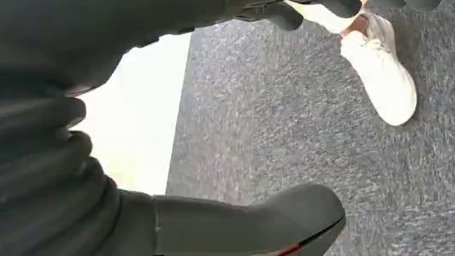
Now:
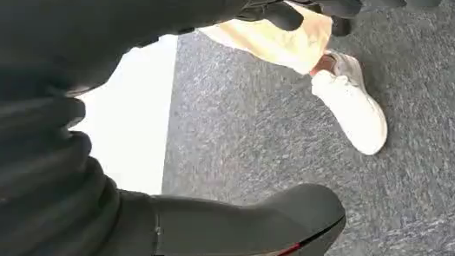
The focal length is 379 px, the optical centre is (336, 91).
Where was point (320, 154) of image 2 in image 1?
[341, 118]
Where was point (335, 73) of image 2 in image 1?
[368, 35]
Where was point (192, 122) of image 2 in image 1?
[209, 70]
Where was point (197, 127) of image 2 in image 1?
[214, 75]
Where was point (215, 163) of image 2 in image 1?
[230, 115]
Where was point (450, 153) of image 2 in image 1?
out of view
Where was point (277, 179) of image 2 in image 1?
[293, 138]
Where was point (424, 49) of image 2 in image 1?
out of view
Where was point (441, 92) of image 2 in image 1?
out of view
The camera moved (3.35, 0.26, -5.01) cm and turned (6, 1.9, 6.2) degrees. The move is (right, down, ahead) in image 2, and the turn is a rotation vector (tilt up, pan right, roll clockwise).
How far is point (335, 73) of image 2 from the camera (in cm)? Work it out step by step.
Match in image 1: (368, 35)
Lens distortion: small
Corrected for the turn = (368, 35) rotated by (-6, -1.9, -6.2) degrees = (351, 73)
Shift in x = 351 - 335 = 16 px
Pixels from centre = 351 - 336 = 15 px
Depth = (focal length * move right - pixels from centre * move ahead) / shift = (379 * 3.35 - 15 * (-5.01)) / 16 = (1269.65 - (-75.15)) / 16 = 1344.8 / 16 = 84.0 cm
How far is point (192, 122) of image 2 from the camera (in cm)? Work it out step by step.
Match in image 1: (209, 70)
Lens distortion: small
Corrected for the turn = (209, 70) rotated by (-6, -1.9, -6.2) degrees = (195, 124)
Shift in x = 195 - 192 = 3 px, too small to triangulate
Depth by eye ~ 153.3 cm
